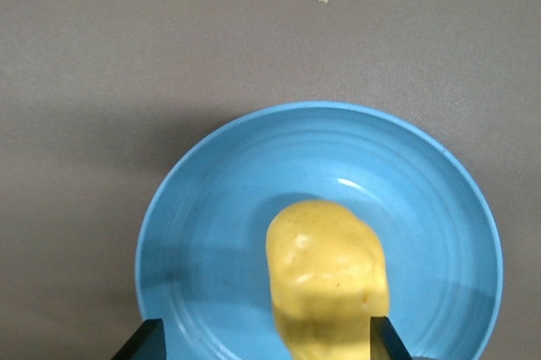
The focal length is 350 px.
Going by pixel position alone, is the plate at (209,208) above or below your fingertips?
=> above
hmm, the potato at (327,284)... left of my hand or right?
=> right
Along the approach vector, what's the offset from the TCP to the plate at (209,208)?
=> around 3.8 centimetres
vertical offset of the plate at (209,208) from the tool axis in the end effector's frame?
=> up by 5.1 centimetres
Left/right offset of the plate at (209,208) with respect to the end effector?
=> left by 3.5 centimetres
